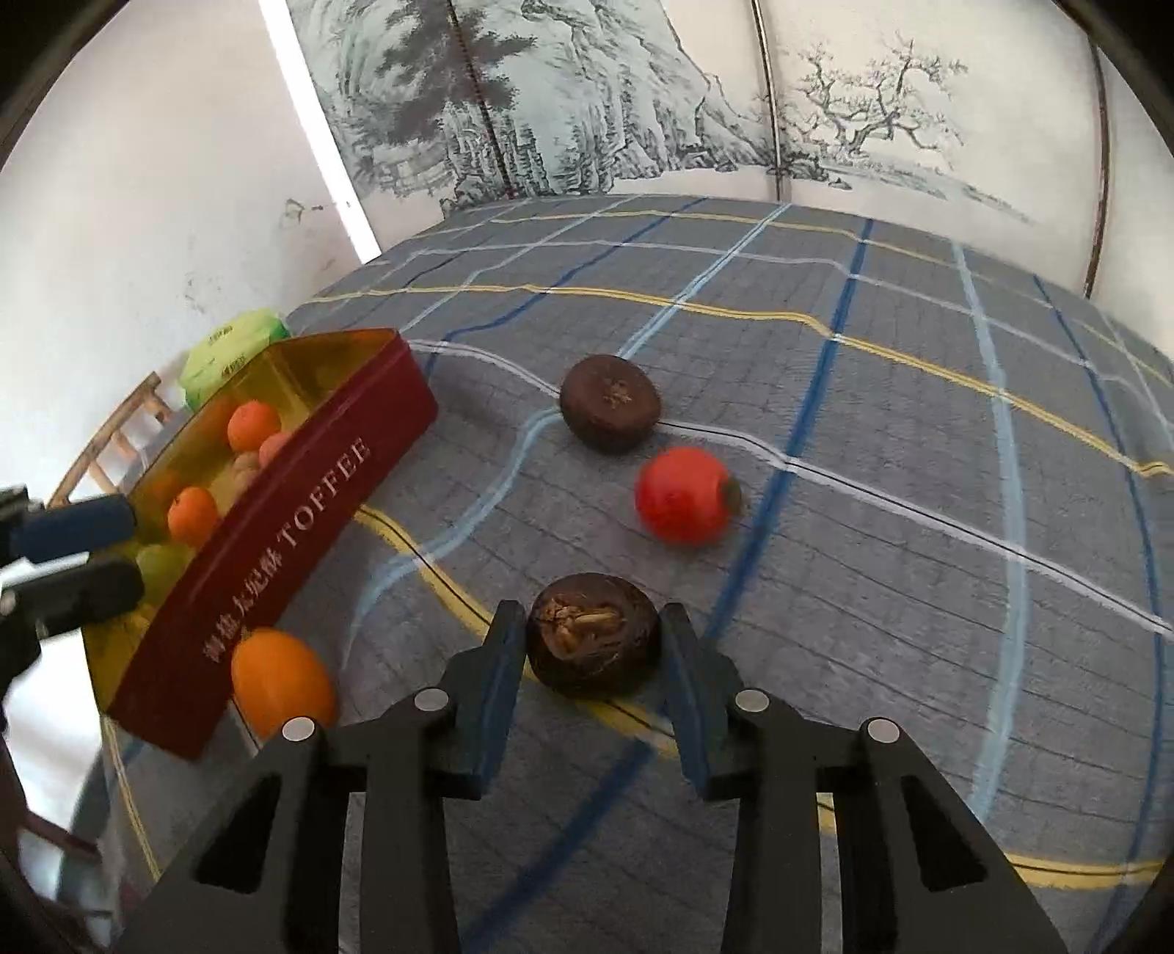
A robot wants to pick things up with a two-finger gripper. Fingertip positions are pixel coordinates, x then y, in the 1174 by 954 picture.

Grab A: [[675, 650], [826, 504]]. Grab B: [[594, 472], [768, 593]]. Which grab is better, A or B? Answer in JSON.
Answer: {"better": "B", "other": "misses"}

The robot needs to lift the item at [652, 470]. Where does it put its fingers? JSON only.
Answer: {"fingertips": [[607, 516], [770, 509]]}

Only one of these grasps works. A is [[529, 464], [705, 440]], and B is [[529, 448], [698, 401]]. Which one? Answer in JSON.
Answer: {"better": "B", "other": "slips"}

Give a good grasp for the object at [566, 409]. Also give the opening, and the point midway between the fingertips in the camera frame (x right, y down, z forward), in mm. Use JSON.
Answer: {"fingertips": [[541, 433], [685, 406]], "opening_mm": 62, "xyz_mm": [10, -33, 186]}

